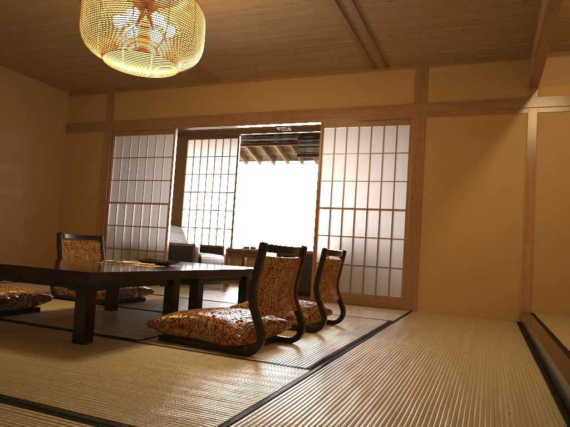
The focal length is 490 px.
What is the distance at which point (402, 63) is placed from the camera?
5041mm

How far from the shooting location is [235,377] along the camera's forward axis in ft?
6.41

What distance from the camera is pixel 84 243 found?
4.40 metres

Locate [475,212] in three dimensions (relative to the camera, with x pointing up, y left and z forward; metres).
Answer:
(0.10, -1.82, 4.72)

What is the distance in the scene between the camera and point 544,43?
12.0ft

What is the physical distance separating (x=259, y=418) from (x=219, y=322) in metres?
0.98

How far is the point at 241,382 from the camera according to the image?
6.16ft

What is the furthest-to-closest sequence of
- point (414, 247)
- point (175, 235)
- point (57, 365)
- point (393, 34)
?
point (175, 235) → point (414, 247) → point (393, 34) → point (57, 365)

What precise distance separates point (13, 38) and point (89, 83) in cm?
132

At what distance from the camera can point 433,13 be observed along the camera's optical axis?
13.1 ft

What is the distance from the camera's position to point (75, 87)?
656 centimetres

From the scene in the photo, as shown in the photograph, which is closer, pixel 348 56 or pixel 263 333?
pixel 263 333

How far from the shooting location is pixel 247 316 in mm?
2601

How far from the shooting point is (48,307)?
11.6ft

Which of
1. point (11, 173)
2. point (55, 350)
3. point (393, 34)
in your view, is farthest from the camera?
point (11, 173)

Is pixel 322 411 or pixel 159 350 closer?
pixel 322 411

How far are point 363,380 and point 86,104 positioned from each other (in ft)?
19.7

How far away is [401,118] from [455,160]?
705mm

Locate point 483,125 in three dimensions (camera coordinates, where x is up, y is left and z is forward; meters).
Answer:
(0.94, -1.91, 4.75)

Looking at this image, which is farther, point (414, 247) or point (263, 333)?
point (414, 247)

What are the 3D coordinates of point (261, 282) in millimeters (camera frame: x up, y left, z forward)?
(-285, 115, 2392)

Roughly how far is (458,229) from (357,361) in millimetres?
2798

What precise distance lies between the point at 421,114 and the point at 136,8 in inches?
117
